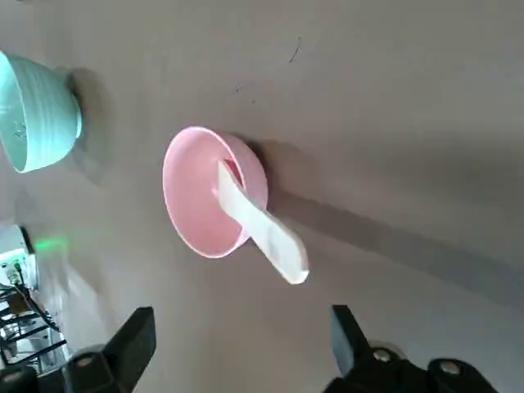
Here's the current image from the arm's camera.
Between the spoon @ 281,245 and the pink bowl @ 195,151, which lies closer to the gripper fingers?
the spoon

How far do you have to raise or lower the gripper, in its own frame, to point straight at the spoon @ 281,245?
up: 0.026 m

